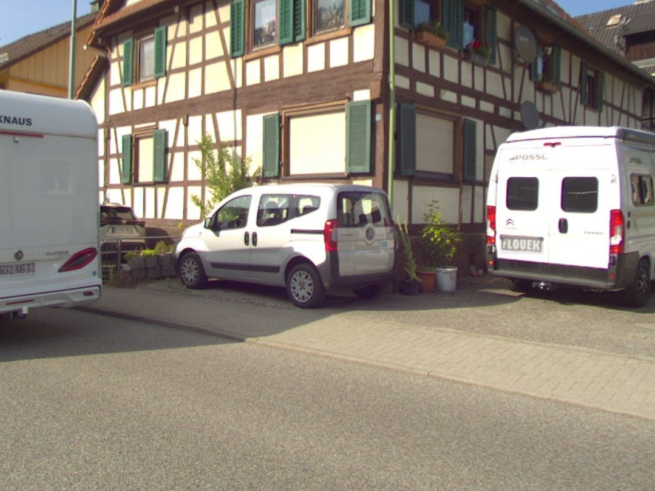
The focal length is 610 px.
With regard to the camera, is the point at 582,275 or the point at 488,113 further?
the point at 488,113

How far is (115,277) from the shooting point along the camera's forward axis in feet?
20.5

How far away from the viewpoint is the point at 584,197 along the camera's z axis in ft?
30.3

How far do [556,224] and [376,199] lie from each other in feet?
8.88

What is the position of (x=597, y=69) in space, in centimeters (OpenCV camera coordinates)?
(800, -514, 1869)

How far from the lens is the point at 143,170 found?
255 inches

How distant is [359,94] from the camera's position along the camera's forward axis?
33.9 ft

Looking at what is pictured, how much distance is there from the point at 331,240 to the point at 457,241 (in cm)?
330

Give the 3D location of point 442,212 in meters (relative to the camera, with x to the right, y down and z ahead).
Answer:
(2.12, -0.63, 11.65)

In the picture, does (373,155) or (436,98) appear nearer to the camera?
(373,155)

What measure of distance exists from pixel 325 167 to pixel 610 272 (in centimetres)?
476

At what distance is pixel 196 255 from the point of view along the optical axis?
9736 mm

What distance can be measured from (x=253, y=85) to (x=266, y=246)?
451cm

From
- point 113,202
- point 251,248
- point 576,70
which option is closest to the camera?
point 113,202

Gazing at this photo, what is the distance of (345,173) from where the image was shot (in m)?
10.4

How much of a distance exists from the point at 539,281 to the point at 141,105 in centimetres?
639

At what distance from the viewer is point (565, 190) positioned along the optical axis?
9.29 m

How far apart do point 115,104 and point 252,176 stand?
19.1 feet

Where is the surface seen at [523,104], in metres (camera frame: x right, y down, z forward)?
(4.30, -3.05, 13.71)

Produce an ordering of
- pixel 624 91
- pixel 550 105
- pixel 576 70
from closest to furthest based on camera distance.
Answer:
1. pixel 550 105
2. pixel 576 70
3. pixel 624 91

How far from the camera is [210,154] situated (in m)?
11.7

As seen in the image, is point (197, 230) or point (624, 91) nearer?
point (197, 230)

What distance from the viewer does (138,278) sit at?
6.43m
